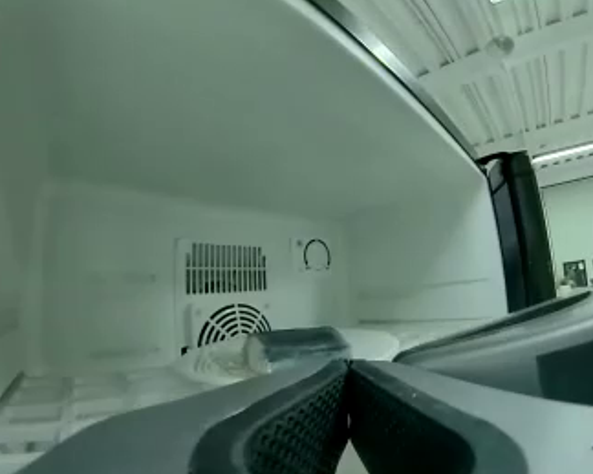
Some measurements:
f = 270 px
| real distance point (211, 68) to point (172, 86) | 2.6 centimetres |
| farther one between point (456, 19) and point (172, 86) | Point (456, 19) |
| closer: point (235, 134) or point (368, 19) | Point (235, 134) |
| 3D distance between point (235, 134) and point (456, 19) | 294.9 centimetres |
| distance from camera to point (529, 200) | 24.8 centimetres |
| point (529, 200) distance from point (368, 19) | 266.5 centimetres |
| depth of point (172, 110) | 15.8 centimetres |
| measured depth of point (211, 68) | 13.8 centimetres |
